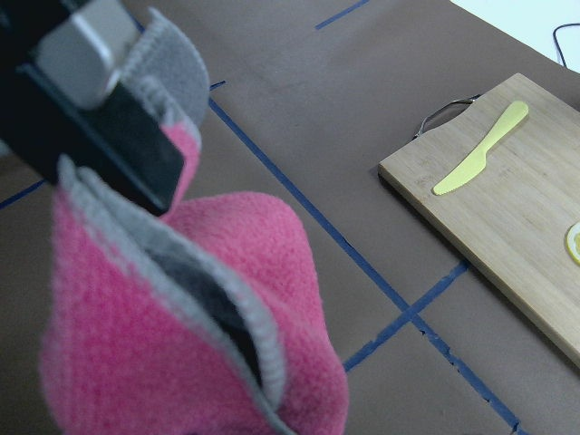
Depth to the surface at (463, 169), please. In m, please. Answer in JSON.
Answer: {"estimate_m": 0.469}
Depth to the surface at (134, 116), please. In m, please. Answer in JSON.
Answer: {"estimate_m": 0.131}
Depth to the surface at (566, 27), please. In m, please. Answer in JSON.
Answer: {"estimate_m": 0.628}
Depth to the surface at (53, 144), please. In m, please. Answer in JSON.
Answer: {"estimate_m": 0.119}
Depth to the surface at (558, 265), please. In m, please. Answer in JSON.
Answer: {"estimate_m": 0.406}
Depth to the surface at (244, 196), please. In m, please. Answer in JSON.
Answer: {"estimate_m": 0.165}
